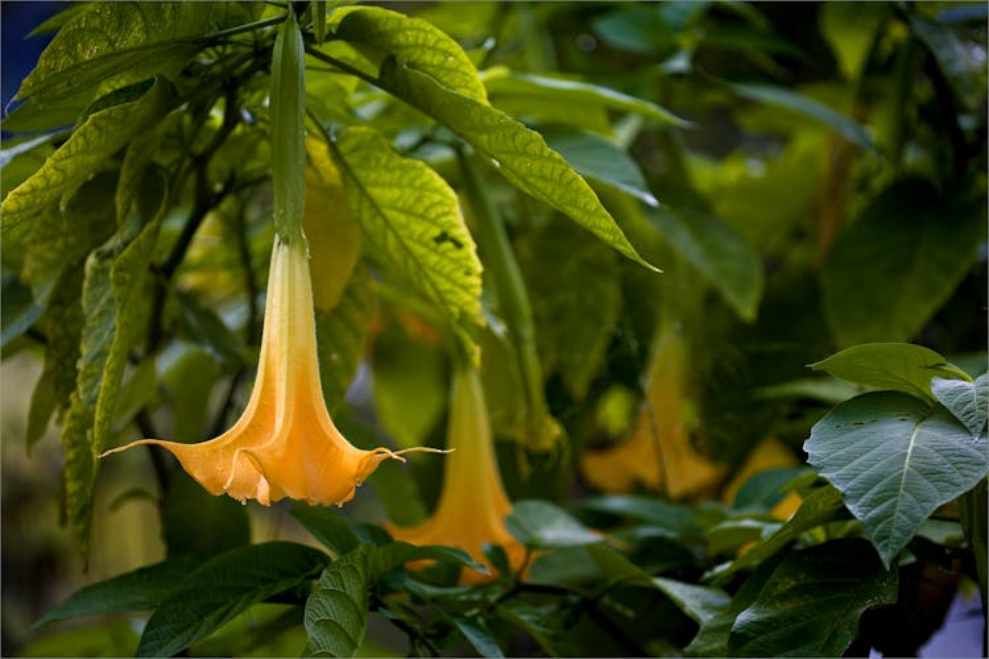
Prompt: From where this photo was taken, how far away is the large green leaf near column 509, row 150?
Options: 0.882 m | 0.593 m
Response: 0.882 m

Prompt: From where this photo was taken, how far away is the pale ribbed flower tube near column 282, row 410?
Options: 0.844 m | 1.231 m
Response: 0.844 m

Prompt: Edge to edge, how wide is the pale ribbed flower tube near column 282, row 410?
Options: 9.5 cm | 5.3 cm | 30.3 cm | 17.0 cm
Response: 17.0 cm

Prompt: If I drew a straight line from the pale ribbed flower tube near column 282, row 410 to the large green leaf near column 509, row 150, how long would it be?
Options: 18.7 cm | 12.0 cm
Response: 18.7 cm

